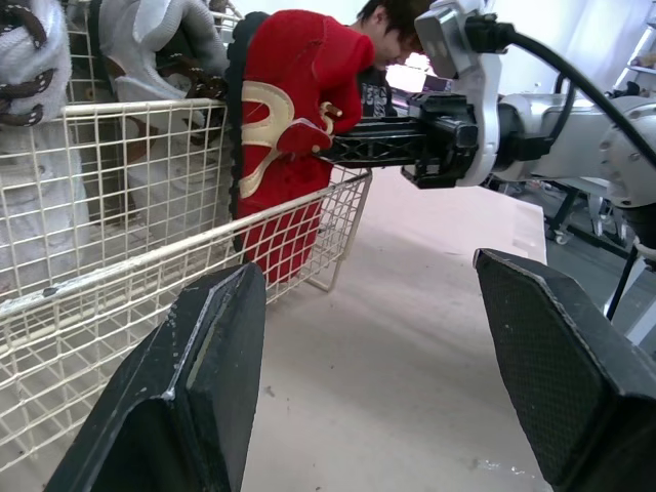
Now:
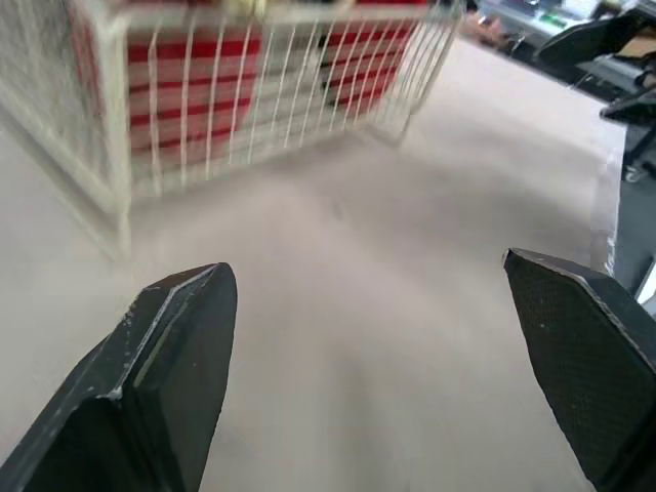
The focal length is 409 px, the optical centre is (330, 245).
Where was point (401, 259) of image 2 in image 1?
[339, 445]
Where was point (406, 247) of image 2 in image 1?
[344, 426]
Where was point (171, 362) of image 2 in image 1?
on the gripper
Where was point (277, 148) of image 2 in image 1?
hidden
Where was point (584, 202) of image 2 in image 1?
hidden
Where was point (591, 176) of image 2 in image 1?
hidden
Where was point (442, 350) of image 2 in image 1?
out of view
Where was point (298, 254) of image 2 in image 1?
hidden
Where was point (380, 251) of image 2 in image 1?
[317, 438]
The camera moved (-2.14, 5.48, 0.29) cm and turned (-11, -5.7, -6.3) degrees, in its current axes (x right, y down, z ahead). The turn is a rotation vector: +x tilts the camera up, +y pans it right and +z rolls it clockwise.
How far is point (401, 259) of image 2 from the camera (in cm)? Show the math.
Match in image 1: (339, 445)
Lens distortion: small
With the camera's turn undone = (339, 445) rotated by (11, 5.7, 6.3) degrees = (361, 358)
Shift in y = 358 - 259 = 99 px
Pixels from centre = 358 - 245 = 113 px
Depth = (focal length · move down - pixels from centre · move ahead) / shift = (409 · 5.48 - 113 · 0.29) / 99 = (2241.32 - 32.77) / 99 = 2208.55 / 99 = 22.3 cm
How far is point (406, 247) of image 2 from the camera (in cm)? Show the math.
Match in image 1: (344, 426)
Lens distortion: small
With the camera's turn undone = (344, 426) rotated by (11, 5.7, 6.3) degrees = (368, 342)
Shift in y = 342 - 247 = 95 px
Pixels from centre = 342 - 245 = 97 px
Depth = (focal length · move down - pixels from centre · move ahead) / shift = (409 · 5.48 - 97 · 0.29) / 95 = (2241.32 - 28.13) / 95 = 2213.19 / 95 = 23.3 cm
